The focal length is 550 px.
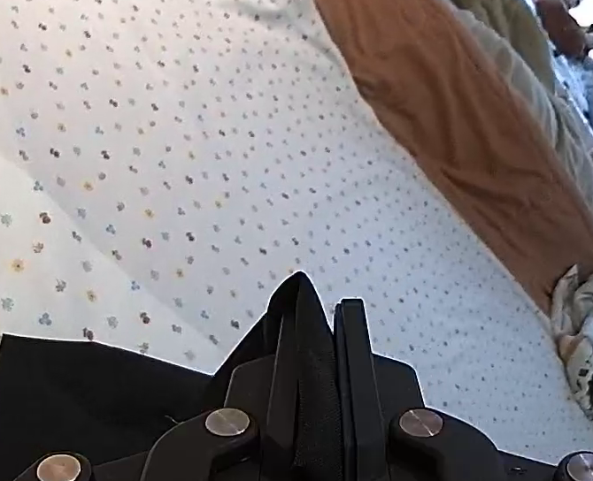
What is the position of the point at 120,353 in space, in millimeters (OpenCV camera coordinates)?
(-91, 60, 270)

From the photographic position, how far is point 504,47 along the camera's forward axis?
879mm

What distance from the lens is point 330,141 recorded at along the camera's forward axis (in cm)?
63.2

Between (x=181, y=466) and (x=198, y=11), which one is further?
(x=198, y=11)

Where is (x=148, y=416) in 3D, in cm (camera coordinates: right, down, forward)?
(-7.5, 9.1, 26.2)

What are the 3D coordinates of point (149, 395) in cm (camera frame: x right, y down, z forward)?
(-7.6, 8.1, 26.8)

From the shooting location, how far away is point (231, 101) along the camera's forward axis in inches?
20.74

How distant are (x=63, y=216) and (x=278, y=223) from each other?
0.714 ft

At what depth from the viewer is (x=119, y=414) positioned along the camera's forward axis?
0.250 metres

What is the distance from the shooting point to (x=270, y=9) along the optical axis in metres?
0.634

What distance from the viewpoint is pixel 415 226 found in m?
0.687

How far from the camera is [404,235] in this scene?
65.9cm

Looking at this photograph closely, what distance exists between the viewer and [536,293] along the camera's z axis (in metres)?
0.933

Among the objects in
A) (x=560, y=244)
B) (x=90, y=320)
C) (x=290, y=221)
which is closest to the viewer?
(x=90, y=320)

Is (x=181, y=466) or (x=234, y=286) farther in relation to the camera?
(x=234, y=286)

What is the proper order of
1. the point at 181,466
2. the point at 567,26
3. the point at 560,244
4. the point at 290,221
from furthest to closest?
1. the point at 567,26
2. the point at 560,244
3. the point at 290,221
4. the point at 181,466

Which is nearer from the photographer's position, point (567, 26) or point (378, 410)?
point (378, 410)

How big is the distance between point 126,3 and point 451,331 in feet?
1.663

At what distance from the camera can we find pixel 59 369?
241 millimetres

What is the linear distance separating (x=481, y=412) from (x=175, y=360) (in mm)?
409

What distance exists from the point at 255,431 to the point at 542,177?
94.7 centimetres

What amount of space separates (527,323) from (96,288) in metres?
0.719

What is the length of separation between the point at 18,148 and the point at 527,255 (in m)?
0.899
